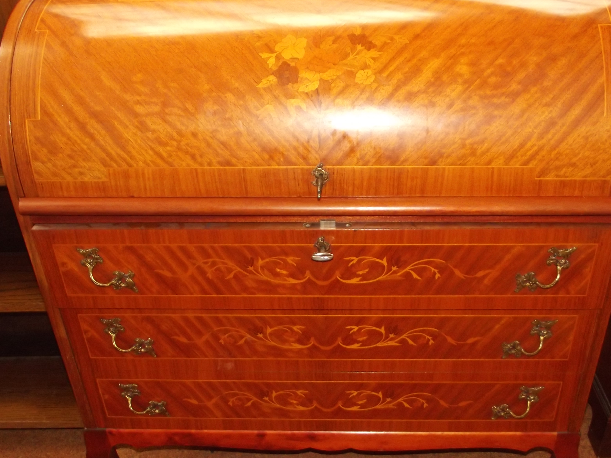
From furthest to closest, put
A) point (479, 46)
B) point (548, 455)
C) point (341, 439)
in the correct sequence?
point (548, 455) > point (341, 439) > point (479, 46)

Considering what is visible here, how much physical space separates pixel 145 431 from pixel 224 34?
1063 mm

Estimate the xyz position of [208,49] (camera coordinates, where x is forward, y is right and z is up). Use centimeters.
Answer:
(139, -21, 38)

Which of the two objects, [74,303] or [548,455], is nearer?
[74,303]

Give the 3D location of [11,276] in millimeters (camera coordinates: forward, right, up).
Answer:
(2038, -907, -148)

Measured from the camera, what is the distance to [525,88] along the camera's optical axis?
131 cm

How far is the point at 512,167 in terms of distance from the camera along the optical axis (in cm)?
132

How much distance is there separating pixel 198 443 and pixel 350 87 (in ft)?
3.44

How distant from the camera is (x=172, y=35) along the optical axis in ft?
4.61

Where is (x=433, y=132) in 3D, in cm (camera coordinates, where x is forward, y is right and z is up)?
(132, 27, 20)

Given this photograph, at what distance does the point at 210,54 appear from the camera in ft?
4.55

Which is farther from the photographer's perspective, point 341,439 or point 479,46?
point 341,439

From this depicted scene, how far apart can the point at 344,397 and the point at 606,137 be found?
897 mm

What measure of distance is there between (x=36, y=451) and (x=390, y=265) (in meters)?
1.48

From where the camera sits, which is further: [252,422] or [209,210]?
[252,422]

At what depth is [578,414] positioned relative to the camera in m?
1.62

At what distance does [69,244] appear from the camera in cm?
147

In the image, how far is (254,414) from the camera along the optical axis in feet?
5.62

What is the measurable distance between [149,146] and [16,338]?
1.33 meters

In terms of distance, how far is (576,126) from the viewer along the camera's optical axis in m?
1.30

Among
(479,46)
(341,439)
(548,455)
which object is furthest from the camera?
(548,455)

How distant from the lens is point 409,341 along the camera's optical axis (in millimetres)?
1549

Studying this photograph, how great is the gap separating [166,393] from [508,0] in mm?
1268
